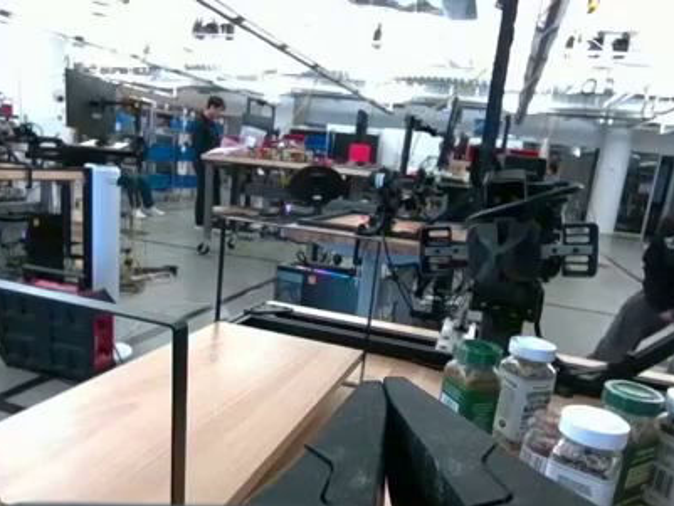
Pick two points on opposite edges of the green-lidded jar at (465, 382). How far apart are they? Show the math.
Actual span ≈ 5.2 cm
Edges: (444, 378), (499, 389)
Apparent span = √((499 - 444)² + (389 - 378)²) = 56 px
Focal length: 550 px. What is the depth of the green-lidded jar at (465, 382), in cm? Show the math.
Depth = focal length · actual span / apparent span = 550 · 5.2 / 56 = 51.1 cm
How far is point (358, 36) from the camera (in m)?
3.947
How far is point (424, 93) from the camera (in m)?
3.981
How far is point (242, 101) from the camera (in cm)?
432.5
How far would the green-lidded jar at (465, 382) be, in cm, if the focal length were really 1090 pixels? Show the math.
Depth = focal length · actual span / apparent span = 1090 · 5.2 / 56 = 101.2 cm
